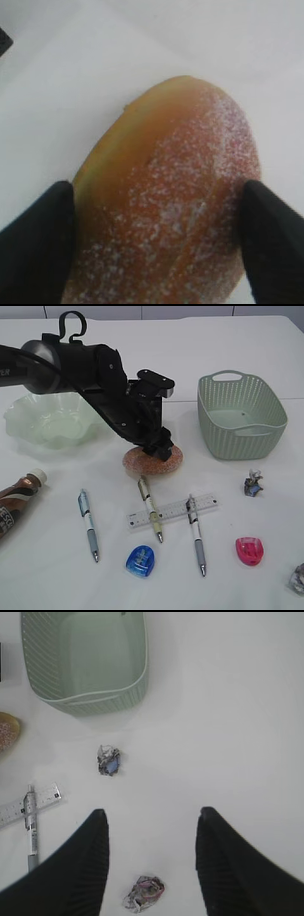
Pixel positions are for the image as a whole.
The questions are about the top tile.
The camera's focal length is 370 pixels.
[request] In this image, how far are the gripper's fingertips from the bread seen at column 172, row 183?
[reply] 0.017 m.
